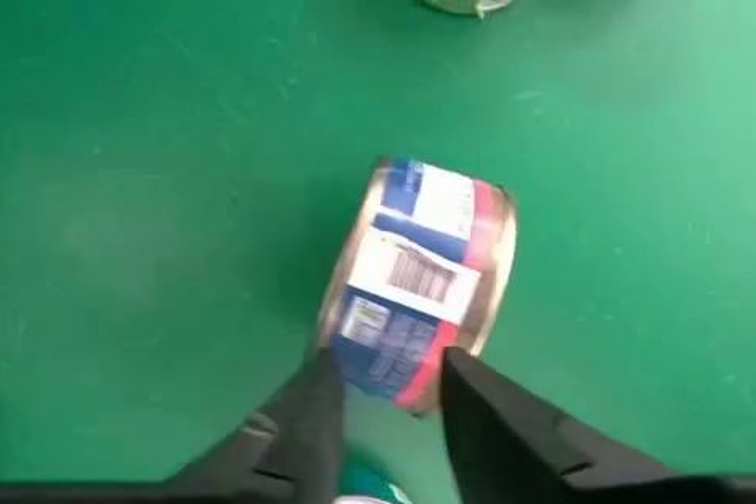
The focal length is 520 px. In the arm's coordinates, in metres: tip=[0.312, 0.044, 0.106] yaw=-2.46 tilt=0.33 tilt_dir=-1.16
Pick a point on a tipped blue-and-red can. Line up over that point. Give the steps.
Tipped blue-and-red can: at (418, 281)
Spot straight below the gripper: (394, 364)
Offset right in the picture: about 0.005 m
Offset up in the picture: about 0.019 m
Picture right, in the arm's axes = (cos(yaw), sin(yaw)) = (cos(-2.46), sin(-2.46)) = (-0.777, -0.630)
Picture up, in the arm's axes = (-sin(yaw), cos(yaw)) = (0.630, -0.777)
Move = offset right * picture right + offset up * picture up = 0.005 * (-0.777, -0.630) + 0.019 * (0.630, -0.777) = (0.008, -0.018) m
Goal = tip + move = (0.312, 0.044) + (0.008, -0.018) = (0.320, 0.026) m
Distance to move = sqrt(0.008^2 + (-0.018)^2) = 0.01970 m
Already lined up (within 0.02 m)? 0.01970 < 0.02, so yes
